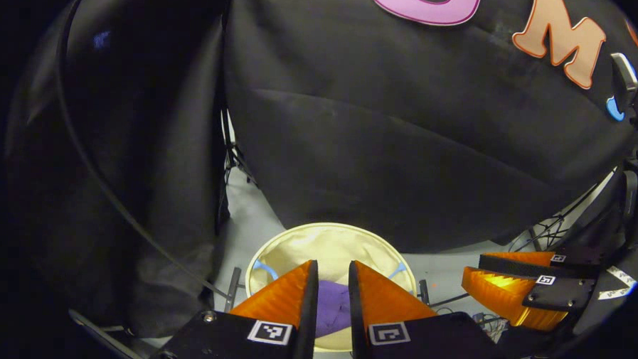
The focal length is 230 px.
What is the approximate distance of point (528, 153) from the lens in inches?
16.50

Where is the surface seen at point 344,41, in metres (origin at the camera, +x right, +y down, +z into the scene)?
(0.049, -0.333, 0.400)

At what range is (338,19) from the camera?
0.368m

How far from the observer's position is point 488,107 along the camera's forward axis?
0.394 m

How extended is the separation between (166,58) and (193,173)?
35.1cm

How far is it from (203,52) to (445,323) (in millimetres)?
683

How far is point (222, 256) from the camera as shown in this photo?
832 mm

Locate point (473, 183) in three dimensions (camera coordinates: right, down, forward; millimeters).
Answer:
(432, 19, 534)

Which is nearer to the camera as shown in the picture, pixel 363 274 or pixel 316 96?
pixel 363 274

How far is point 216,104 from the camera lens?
1.896 feet

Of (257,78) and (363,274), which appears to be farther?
(257,78)

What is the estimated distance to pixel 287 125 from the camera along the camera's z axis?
0.577 m

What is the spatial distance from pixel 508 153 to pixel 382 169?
36.5 centimetres

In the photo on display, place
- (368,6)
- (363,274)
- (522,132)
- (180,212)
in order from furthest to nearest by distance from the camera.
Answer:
(180,212) > (522,132) > (368,6) > (363,274)

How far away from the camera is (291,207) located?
801 millimetres

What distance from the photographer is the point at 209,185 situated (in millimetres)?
637

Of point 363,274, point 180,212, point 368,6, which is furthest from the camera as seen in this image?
point 180,212

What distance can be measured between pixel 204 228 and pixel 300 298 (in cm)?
67.3

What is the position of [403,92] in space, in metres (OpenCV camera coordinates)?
(0.185, -0.219, 0.442)

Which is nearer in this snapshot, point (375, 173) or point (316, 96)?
point (316, 96)

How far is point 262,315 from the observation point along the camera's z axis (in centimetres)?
9.0

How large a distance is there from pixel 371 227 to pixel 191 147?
2.090 ft

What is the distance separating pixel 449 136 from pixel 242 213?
0.866m
